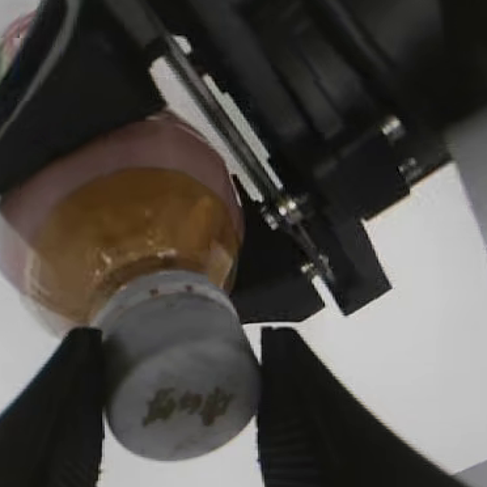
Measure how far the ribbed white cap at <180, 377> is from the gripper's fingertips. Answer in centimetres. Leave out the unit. 1.8
